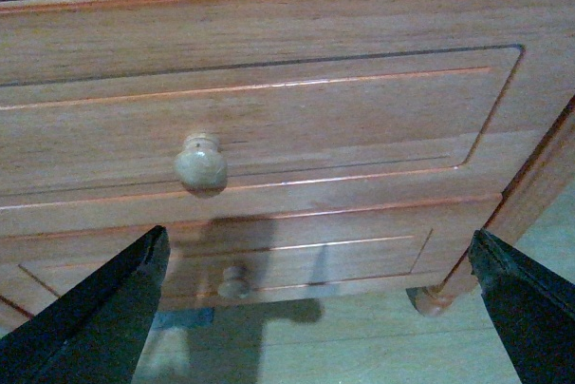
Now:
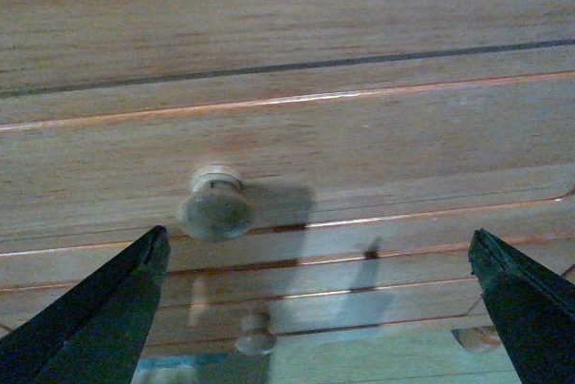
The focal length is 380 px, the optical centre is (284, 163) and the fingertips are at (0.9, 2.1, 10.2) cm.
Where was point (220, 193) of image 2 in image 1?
[204, 150]
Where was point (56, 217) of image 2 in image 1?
[86, 172]
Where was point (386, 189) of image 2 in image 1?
[325, 155]
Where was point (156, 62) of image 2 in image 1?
[162, 61]
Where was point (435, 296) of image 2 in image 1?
[381, 252]
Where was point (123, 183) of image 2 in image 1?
[136, 146]
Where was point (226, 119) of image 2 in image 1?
[208, 99]
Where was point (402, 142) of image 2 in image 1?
[330, 118]
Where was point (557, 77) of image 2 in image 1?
[427, 74]
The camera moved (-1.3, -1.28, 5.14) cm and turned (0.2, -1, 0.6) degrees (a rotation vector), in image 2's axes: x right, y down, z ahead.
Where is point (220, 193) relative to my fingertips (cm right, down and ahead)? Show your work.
Same point in image 1: (204, 150)
Lens distortion: small
Corrected for the turn = (204, 150) rotated by (-0.2, 1, -0.6) degrees = (211, 152)
Parallax in y = 152 - 193 = -41 px
Pixels from centre = 152 - 163 = -11 px
Depth = (focal length * move down - pixels from centre * move ahead) / parallax = (380 * (-1.28) - (-11) * 5.14) / (-41) = (-486.4 - (-56.54)) / (-41) = -429.86 / (-41) = 10.5 cm
Right of the camera = (x - centre x) * depth / focal length = (220 - 284) * 10.5 / 380 = -1.8 cm
Down from the camera = (y - centre y) * depth / focal length = (193 - 163) * 10.5 / 380 = 0.8 cm
From the fingertips = (right, down, depth) - fingertips = (-1.8, 0.8, 10.5) - (0.9, 2.1, 10.2) = (-2.7, -1.3, 0.3) cm
Is that point where the fingertips would close? maybe
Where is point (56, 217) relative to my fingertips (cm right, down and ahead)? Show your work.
Same point in image 1: (86, 172)
Lens distortion: small
Corrected for the turn = (86, 172) rotated by (-0.2, 1, -0.6) degrees = (94, 175)
Parallax in y = 175 - 217 = -42 px
Pixels from centre = 175 - 163 = 12 px
Depth = (focal length * move down - pixels from centre * move ahead) / parallax = (380 * (-1.28) - 12 * 5.14) / (-42) = (-486.4 - 61.68) / (-42) = -548.08 / (-42) = 13.0 cm
Right of the camera = (x - centre x) * depth / focal length = (56 - 284) * 13.0 / 380 = -7.8 cm
Down from the camera = (y - centre y) * depth / focal length = (217 - 163) * 13.0 / 380 = 1.8 cm
From the fingertips = (right, down, depth) - fingertips = (-7.8, 1.8, 13.0) - (0.9, 2.1, 10.2) = (-8.7, -0.3, 2.8) cm
Is that point where the fingertips would close? no
